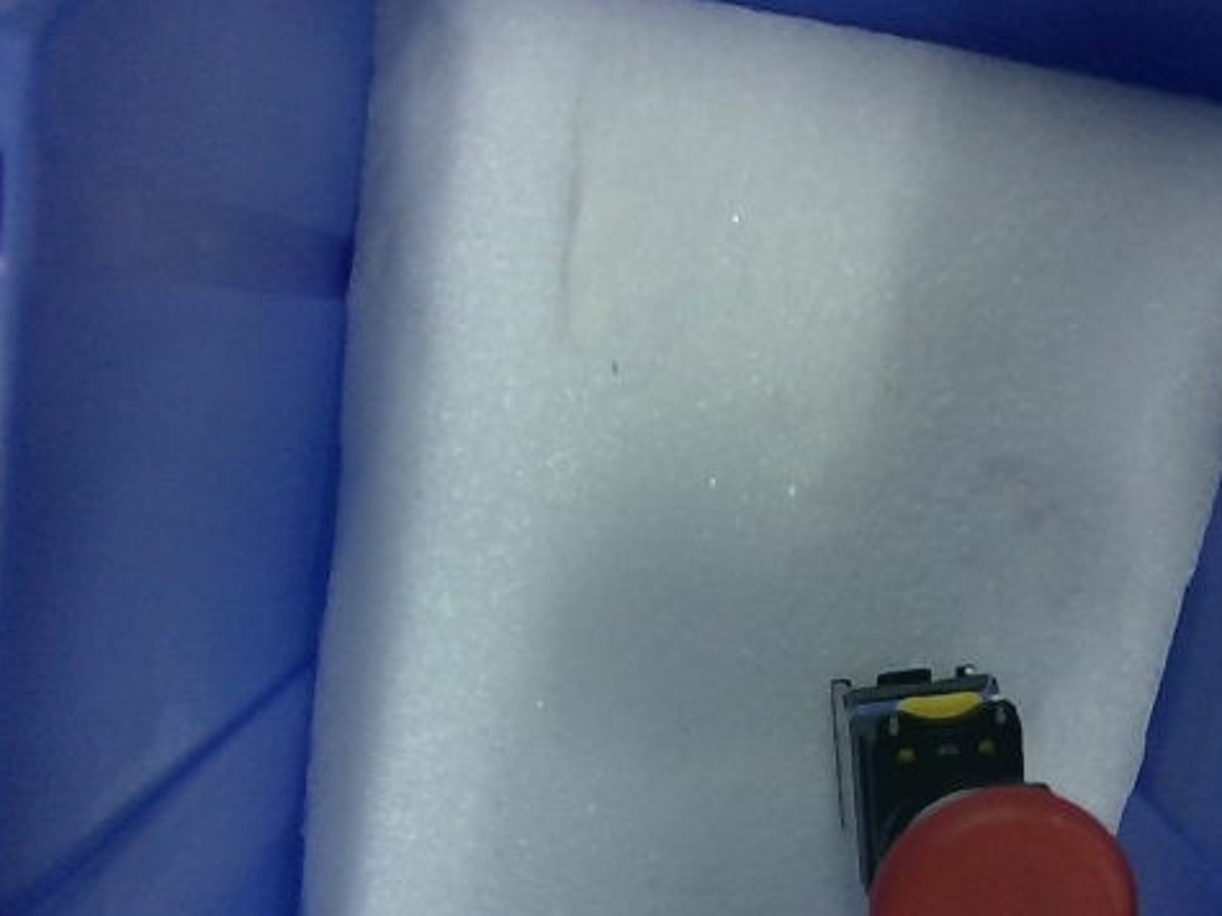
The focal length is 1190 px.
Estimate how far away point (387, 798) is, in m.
0.238
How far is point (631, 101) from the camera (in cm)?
21.5
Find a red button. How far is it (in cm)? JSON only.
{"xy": [1004, 901], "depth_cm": 16.6}
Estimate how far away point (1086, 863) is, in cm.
16.5
